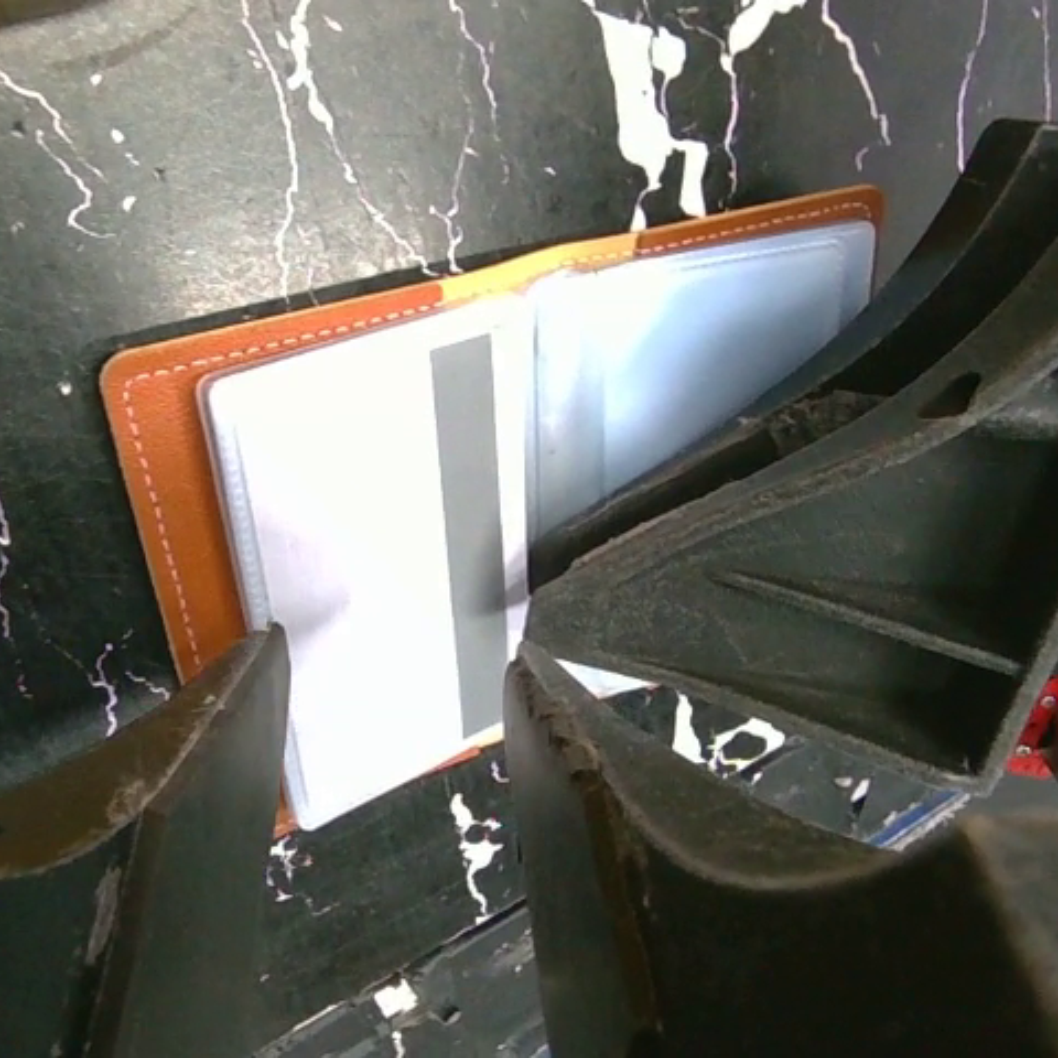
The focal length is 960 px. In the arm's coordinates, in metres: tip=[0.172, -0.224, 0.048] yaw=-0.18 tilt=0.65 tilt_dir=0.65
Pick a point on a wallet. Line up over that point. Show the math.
Wallet: at (353, 472)
Going straight down, the gripper lands at: (327, 588)
Gap right in the image ≈ 0.005 m
Gap up in the image ≈ 0.020 m
Image right, in the arm's axes = (cos(yaw), sin(yaw)) = (cos(-0.18), sin(-0.18)) = (0.984, -0.179)
Image up, in the arm's axes = (-sin(yaw), cos(yaw)) = (0.179, 0.984)
Move = gap right × image right + gap up × image up = 0.005 × (0.984, -0.179) + 0.020 × (0.179, 0.984) = (0.009, 0.019) m
Goal = tip + move = (0.172, -0.224) + (0.009, 0.019) = (0.181, -0.205) m
Distance to move = √(0.009² + 0.019²) = 0.021 m
Already lined up (within 0.02 m)? 0.021 ≥ 0.02, so no
